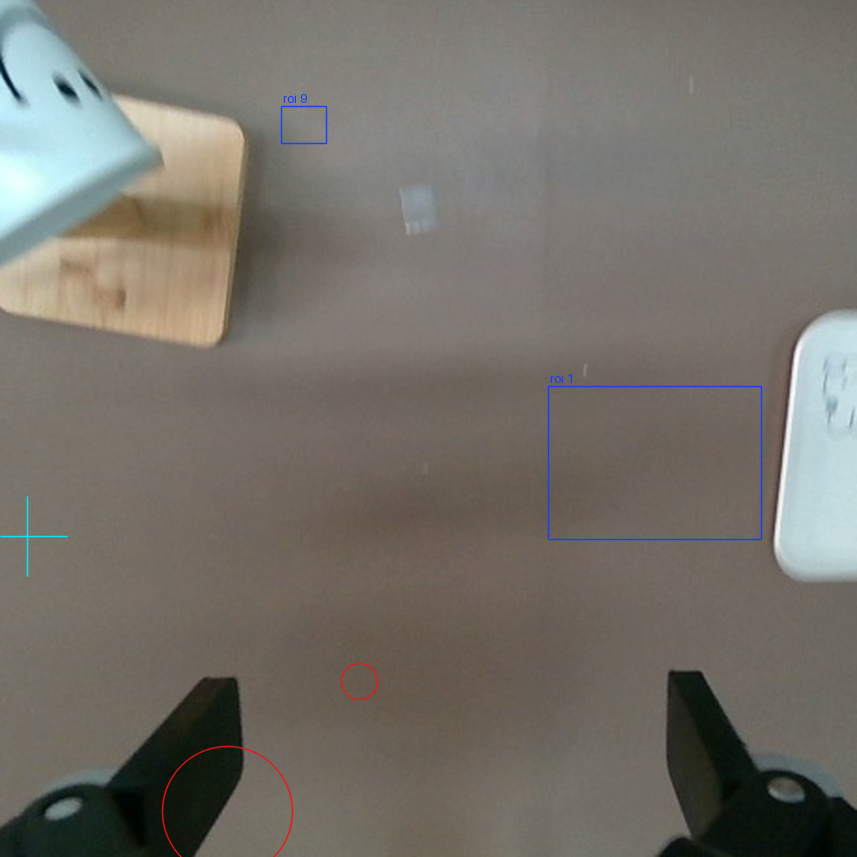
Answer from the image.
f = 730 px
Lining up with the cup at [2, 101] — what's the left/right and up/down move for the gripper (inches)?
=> 6.6 inches left; 6.5 inches up
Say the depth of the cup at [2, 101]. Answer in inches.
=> 10.0 inches
